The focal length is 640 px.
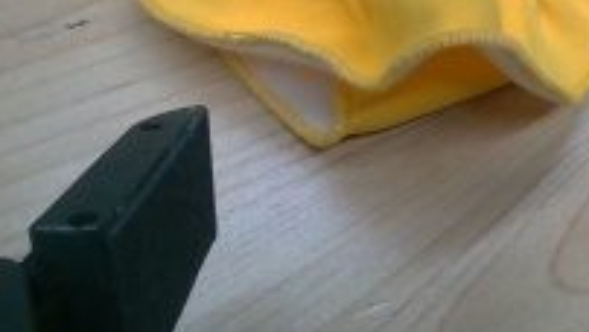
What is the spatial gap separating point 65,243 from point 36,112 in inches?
3.40

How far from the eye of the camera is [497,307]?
12.3 centimetres

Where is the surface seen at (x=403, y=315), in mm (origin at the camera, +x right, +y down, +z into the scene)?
(21, 29, 123)

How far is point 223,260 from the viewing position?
12.9 centimetres

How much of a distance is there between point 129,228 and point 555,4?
110mm

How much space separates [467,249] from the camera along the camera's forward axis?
128 millimetres

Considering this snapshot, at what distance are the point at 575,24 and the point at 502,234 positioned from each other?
0.169 ft

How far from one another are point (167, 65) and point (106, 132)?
0.83 inches

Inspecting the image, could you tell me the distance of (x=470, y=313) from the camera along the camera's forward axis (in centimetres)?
12.3

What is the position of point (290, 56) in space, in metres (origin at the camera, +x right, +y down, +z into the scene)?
(-0.001, -0.022, 0.126)

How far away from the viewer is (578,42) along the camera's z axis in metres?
0.136

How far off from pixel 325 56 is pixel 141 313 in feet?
0.197

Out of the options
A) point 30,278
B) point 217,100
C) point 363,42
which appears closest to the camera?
point 30,278

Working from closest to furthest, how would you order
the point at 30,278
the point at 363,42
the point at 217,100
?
the point at 30,278, the point at 363,42, the point at 217,100

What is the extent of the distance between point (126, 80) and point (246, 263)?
0.171ft

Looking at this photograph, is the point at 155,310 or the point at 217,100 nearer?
the point at 155,310

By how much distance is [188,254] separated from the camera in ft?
0.291

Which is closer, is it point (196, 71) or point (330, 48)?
point (330, 48)

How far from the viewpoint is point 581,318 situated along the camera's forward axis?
4.78 inches

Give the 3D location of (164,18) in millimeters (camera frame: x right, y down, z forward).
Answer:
(-27, -31, 135)

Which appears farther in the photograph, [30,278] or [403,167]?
[403,167]

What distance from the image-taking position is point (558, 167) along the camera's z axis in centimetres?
13.5

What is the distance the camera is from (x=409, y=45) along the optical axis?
0.107 m
